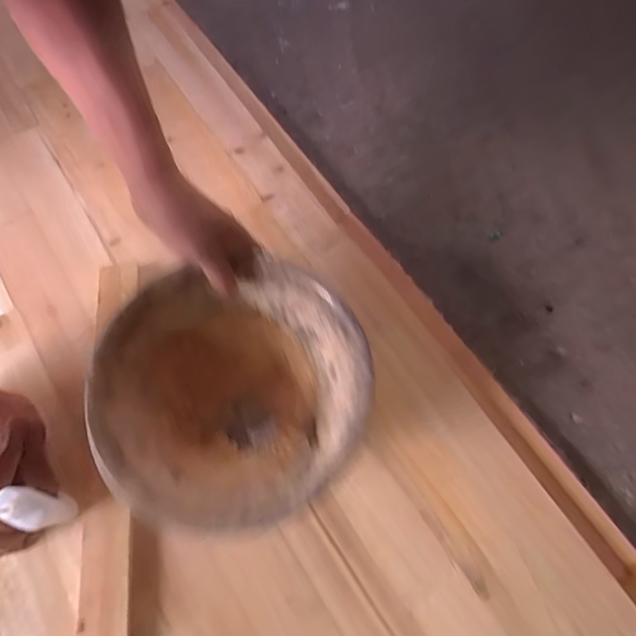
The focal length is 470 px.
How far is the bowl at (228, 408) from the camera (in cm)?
43.8
